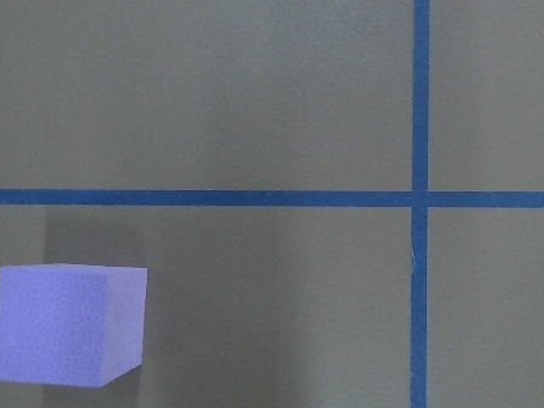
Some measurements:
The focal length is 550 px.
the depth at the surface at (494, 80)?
34 centimetres.
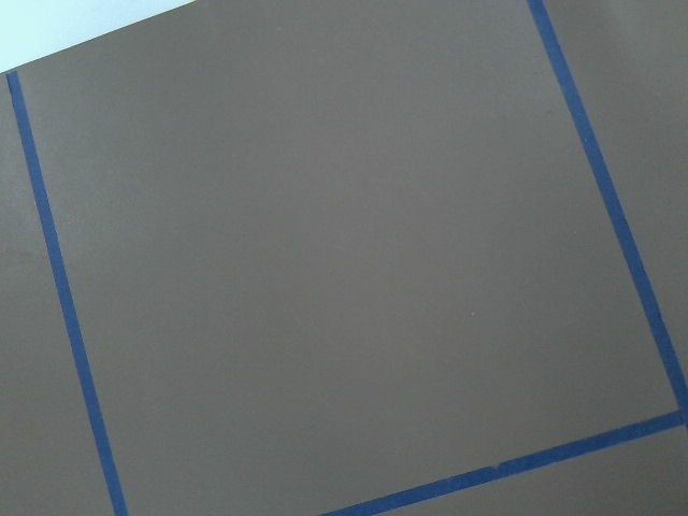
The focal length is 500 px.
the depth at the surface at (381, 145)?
37 centimetres.
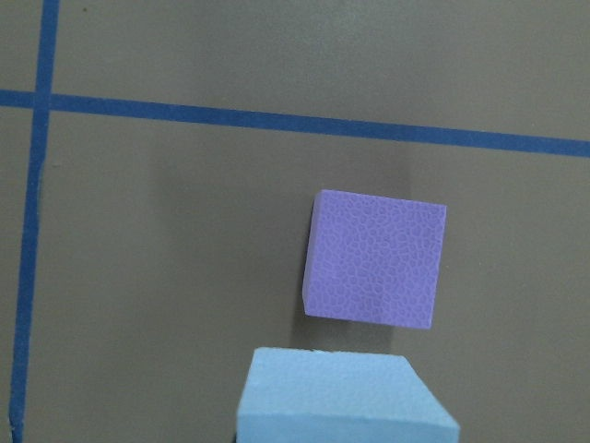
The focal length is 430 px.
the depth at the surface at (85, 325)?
26 centimetres.
